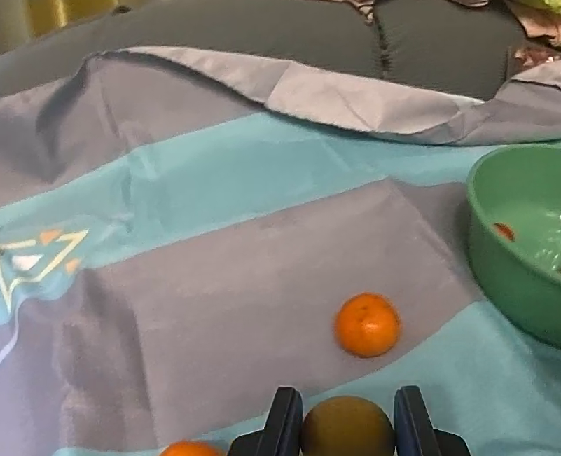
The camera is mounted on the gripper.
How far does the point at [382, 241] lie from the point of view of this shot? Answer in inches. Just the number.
13.5
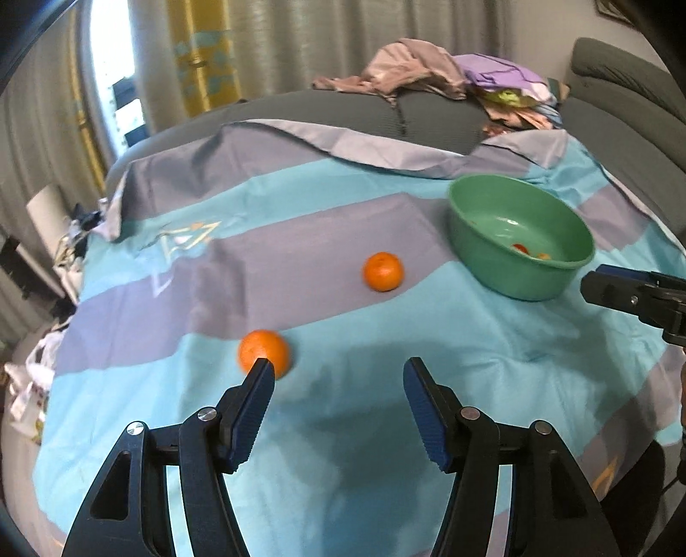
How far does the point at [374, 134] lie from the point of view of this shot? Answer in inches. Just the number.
21.0
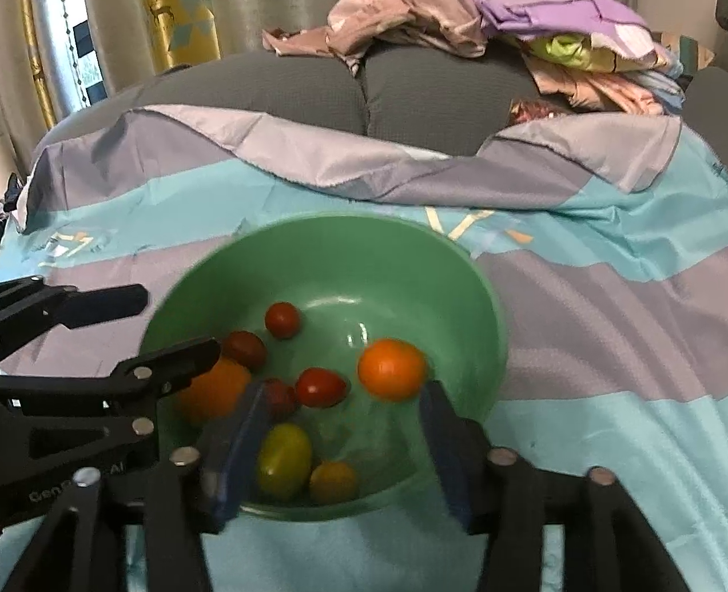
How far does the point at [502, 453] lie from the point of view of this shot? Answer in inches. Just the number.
2.9
